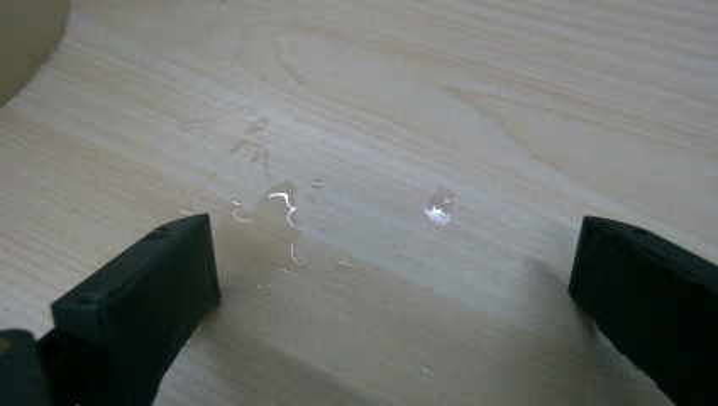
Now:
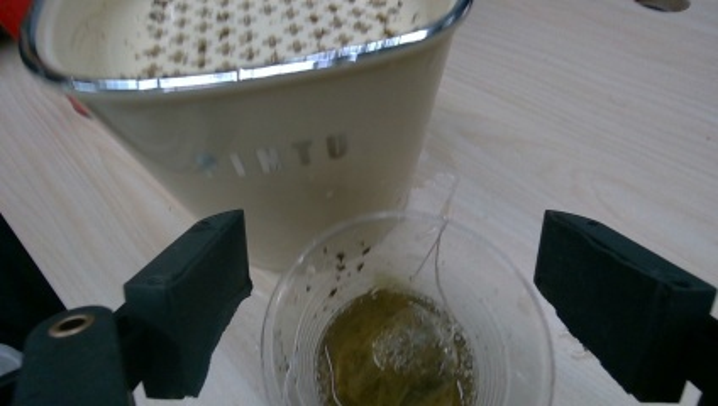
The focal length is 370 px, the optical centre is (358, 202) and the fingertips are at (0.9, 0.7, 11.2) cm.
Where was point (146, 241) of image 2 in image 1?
out of view
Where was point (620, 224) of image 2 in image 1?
[305, 88]
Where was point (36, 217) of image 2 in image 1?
out of view
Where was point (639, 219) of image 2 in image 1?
[336, 76]
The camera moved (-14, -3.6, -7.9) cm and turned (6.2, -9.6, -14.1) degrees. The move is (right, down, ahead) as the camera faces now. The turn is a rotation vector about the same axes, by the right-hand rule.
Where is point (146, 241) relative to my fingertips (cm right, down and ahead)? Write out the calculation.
Match in image 1: out of view, so can't triangulate
Depth by eye ~ 21.4 cm
Right of the camera = (x - centre x) * depth / focal length = (146 - 358) * 21.4 / 370 = -12.3 cm
Down from the camera = (y - centre y) * depth / focal length = (241 - 202) * 21.4 / 370 = 2.3 cm
From the fingertips = (right, down, depth) - fingertips = (-12.3, 2.3, 21.4) - (0.9, 0.7, 11.2) = (-13.2, 1.6, 10.2) cm
Between the fingers? no
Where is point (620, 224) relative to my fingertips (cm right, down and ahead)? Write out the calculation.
Match in image 1: (305, 88)
Lens distortion: small
Without the rotation = (305, 88) rotated by (-6.2, 9.6, 14.1) degrees = (391, 129)
Parallax in x = 391 - 620 = -229 px
Pixels from centre = 391 - 358 = 33 px
Depth = (focal length * move right - pixels from centre * move ahead) / parallax = (370 * (-14) - 33 * (-7.9)) / (-229) = (-5180 - (-260.7)) / (-229) = -4919.3 / (-229) = 21.5 cm
Right of the camera ~ 15.4 cm
Down from the camera ~ 1.3 cm
From the fingertips = (right, down, depth) - fingertips = (15.4, 1.3, 21.5) - (0.9, 0.7, 11.2) = (14.5, 0.6, 10.3) cm
Between the fingers? no
